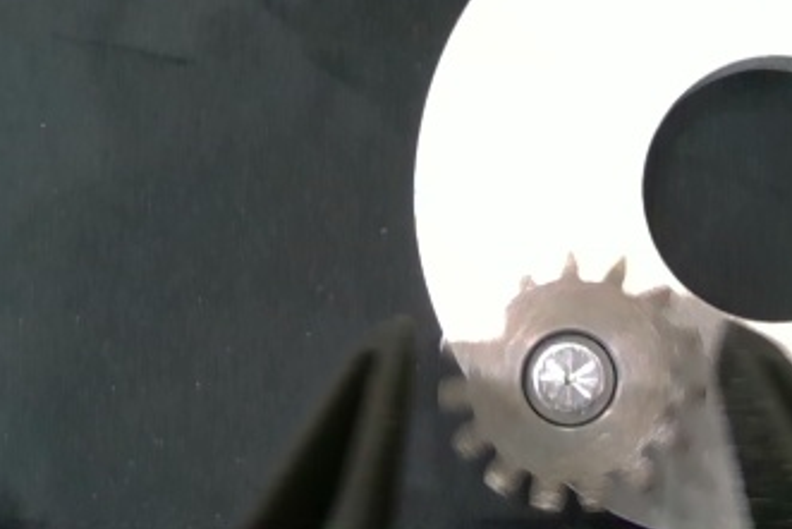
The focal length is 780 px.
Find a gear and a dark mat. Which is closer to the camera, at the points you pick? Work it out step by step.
Gear: at (568, 384), depth ≈ 11.8 cm
Dark mat: at (94, 226), depth ≈ 15.9 cm
Compare the depths: 11.8 < 15.9
Answer: gear
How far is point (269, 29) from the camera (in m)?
0.16
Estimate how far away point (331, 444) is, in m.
0.10
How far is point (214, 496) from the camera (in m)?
0.16
